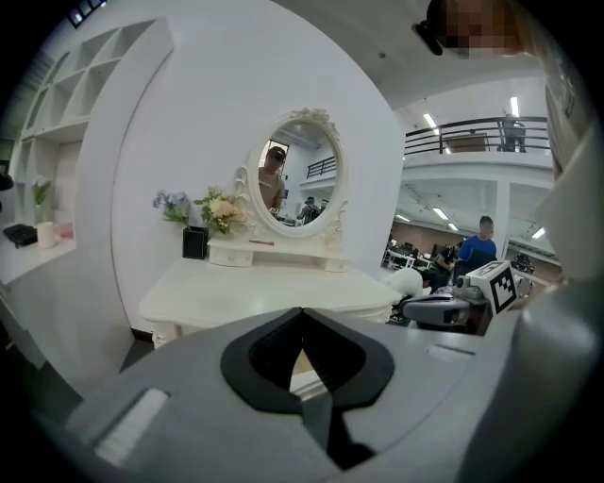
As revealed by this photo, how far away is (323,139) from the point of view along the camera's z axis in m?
0.728

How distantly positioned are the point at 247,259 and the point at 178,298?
0.307 metres

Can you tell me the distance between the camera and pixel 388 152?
0.937 metres

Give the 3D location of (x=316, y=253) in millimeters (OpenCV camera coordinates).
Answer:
(76, 74, 728)

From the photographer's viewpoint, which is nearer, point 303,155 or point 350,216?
point 303,155

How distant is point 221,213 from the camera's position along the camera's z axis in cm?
50.0

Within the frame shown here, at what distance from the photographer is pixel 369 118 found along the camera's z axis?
0.787 metres

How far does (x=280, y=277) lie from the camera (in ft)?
1.888

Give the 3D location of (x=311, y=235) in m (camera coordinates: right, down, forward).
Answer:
(0.056, -0.021, 0.792)

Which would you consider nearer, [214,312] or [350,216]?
[214,312]

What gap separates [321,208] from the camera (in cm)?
83.4

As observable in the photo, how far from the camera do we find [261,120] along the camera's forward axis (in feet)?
1.878

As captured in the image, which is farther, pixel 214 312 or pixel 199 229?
pixel 199 229

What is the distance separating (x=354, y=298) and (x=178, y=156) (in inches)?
39.46

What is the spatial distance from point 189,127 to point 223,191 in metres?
0.371

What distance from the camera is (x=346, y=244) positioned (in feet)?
3.021

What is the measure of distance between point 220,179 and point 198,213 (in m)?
0.184
